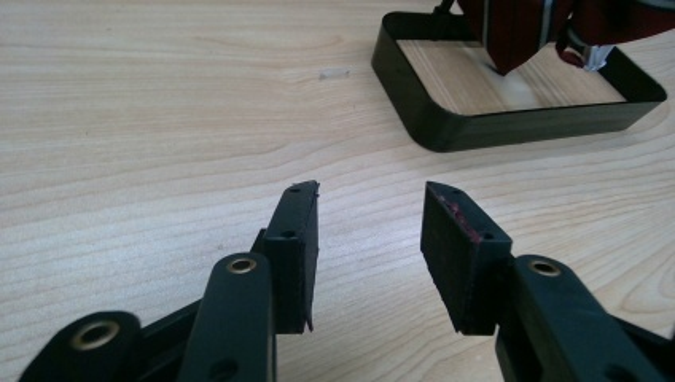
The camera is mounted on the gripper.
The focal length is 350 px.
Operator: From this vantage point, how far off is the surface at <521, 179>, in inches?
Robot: around 8.2 in
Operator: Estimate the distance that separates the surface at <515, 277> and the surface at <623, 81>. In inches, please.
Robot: around 11.5 in
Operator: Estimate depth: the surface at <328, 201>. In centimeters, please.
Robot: around 17.0 cm
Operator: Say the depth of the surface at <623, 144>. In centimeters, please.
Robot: around 24.9 cm
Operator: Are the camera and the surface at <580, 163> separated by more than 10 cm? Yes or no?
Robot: yes
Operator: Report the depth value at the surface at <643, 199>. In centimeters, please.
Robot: around 22.0 cm
